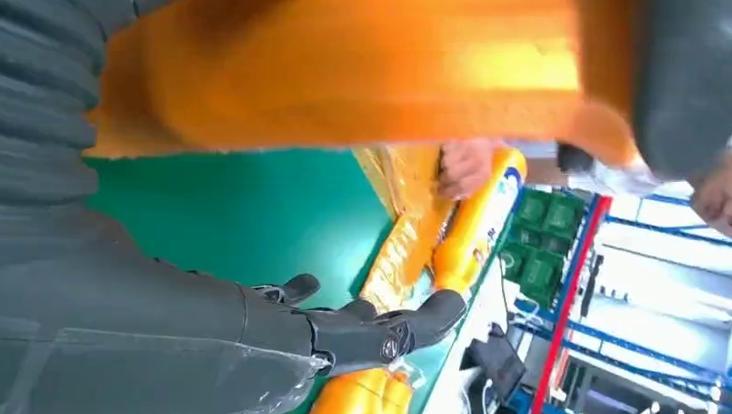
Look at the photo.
Q: Which one is farther, camera-wise: the spot at pixel (249, 179) or the spot at pixel (305, 199)? Answer in a sentence.
A: The spot at pixel (305, 199) is further.
Q: Which one is farther, camera-wise: the spot at pixel (437, 256) or the spot at pixel (329, 403)? Answer in a sentence.
A: The spot at pixel (437, 256) is further.
Q: Please report the distance between the lens and the spot at pixel (262, 265). Tell me briefly.
A: Approximately 34.7 centimetres.
Q: Range to the spot at pixel (301, 225)? Tell me briefly.
A: 38.0 centimetres, roughly.
Q: How far does the spot at pixel (305, 199) sit from the spot at pixel (301, 225)? Tell me briefly.
A: Around 2.5 centimetres.
